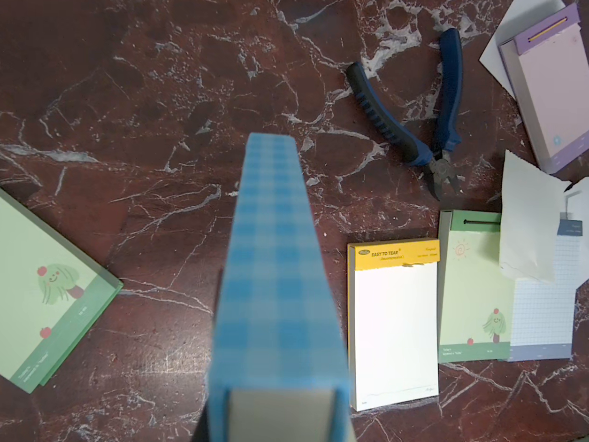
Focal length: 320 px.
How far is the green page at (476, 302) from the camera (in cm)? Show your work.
Real span ≈ 14.3 cm
Edge pixels: (476, 359), (477, 211)
Apparent span = √((477 - 476)² + (359 - 211)²) = 148 px
Depth = focal length × real span / apparent span = 320 × 14.3 / 148 = 30.9 cm
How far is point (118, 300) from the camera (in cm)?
25.4
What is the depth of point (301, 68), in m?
0.283
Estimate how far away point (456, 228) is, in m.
0.309
